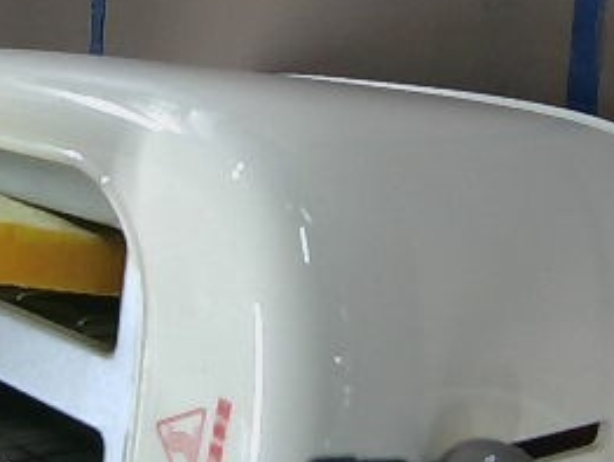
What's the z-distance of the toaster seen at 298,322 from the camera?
Approx. 18 centimetres.
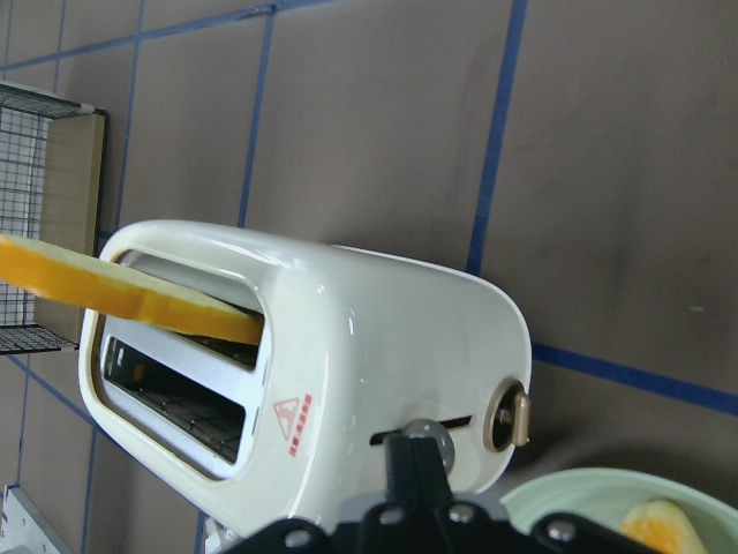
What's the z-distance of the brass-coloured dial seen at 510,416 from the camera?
Approx. 27 centimetres.
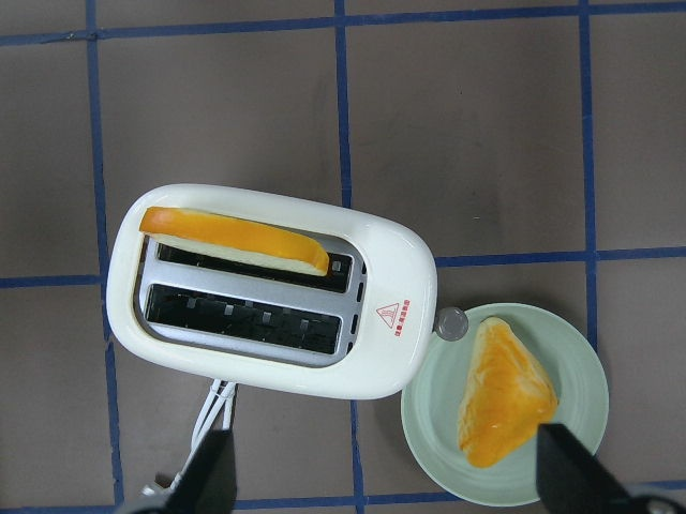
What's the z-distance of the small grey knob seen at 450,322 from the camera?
Approx. 35 centimetres.
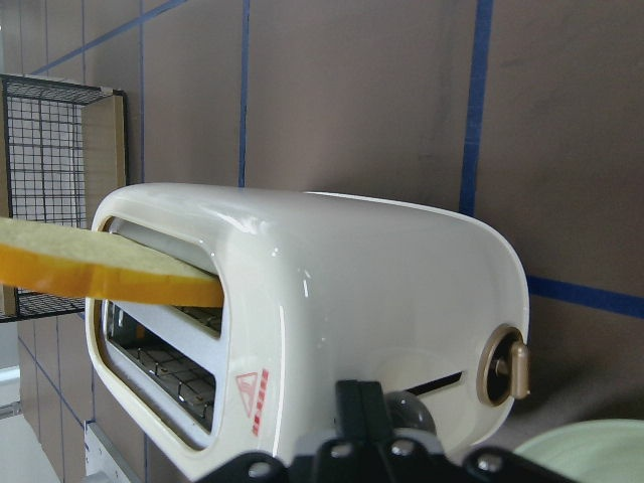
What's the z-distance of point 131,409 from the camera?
Approx. 25 centimetres.
